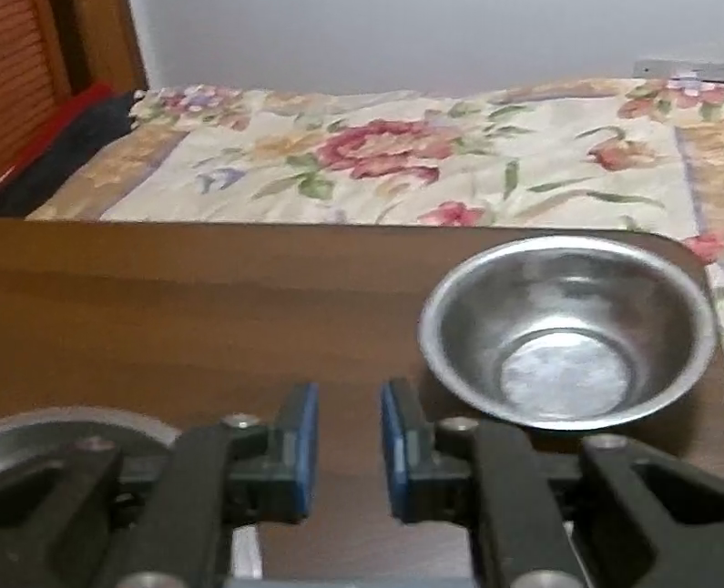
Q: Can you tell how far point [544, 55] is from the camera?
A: around 6.5 feet
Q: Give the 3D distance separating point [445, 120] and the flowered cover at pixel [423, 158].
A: around 0.7 feet
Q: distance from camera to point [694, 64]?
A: around 6.0 feet
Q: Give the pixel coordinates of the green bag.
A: no green bag visible
